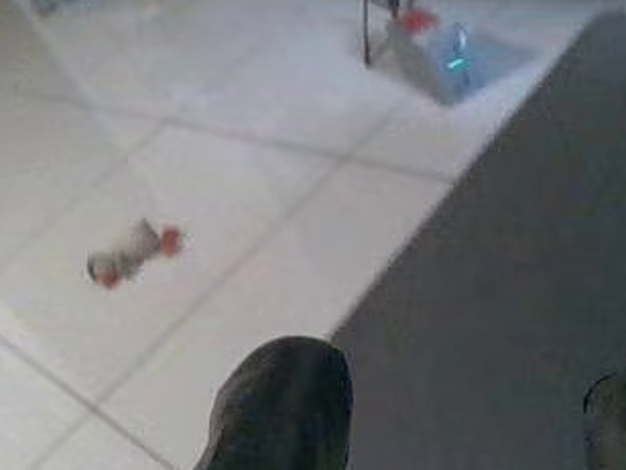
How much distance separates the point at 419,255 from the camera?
51.7 cm

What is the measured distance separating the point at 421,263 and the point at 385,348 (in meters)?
0.07

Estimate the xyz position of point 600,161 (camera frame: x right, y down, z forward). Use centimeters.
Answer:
(17.7, -4.5, 49.8)

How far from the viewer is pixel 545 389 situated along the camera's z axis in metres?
0.39

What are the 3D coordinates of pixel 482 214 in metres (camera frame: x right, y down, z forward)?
(0.107, -0.012, 0.517)

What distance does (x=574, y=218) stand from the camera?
47.1 centimetres

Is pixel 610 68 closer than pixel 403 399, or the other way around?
pixel 403 399

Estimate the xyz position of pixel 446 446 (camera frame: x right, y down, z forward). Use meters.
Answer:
(0.066, 0.106, 0.400)

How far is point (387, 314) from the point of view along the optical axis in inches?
19.34

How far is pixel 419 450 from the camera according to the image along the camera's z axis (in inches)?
16.02

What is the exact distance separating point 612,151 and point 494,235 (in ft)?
0.30

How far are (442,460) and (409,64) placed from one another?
1.05m

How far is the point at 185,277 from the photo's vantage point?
1.27 meters

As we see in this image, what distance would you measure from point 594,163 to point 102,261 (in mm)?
1032

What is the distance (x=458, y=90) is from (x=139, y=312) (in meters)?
0.60

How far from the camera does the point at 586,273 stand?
0.43m

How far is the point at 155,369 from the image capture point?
1137mm

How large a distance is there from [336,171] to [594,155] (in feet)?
2.68

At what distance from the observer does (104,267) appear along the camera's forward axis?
137.3cm
